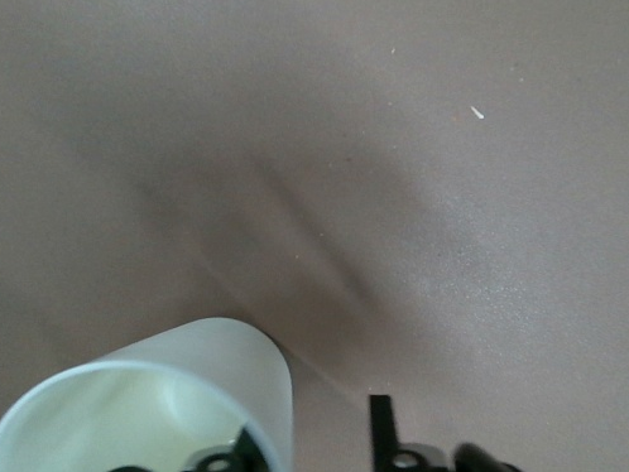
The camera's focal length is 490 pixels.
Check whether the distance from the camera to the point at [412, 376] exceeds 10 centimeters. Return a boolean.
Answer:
true
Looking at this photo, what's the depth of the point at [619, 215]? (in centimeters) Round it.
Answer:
~18 centimeters
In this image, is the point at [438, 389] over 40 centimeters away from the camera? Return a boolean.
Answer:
false
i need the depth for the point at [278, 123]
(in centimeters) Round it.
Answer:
~19 centimeters
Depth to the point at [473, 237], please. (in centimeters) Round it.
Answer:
~19 centimeters
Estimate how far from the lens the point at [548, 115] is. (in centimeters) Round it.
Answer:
~18 centimeters
